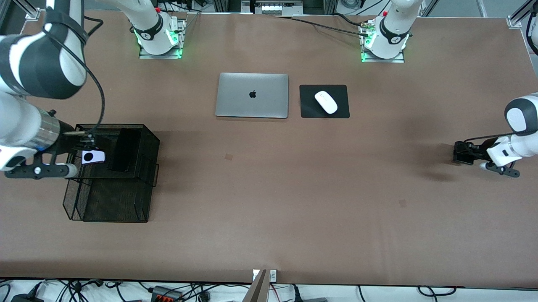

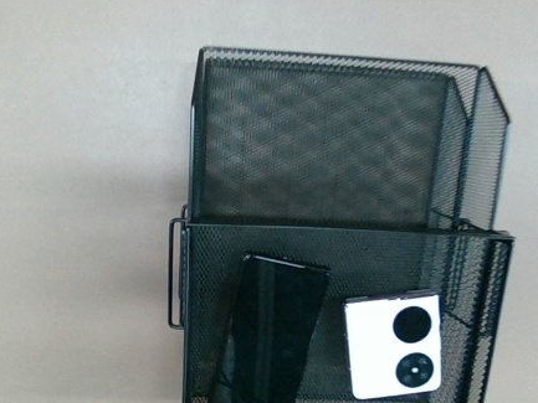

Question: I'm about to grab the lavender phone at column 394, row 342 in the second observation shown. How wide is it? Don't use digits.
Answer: eight centimetres

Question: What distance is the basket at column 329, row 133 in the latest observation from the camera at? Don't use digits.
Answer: forty-eight centimetres

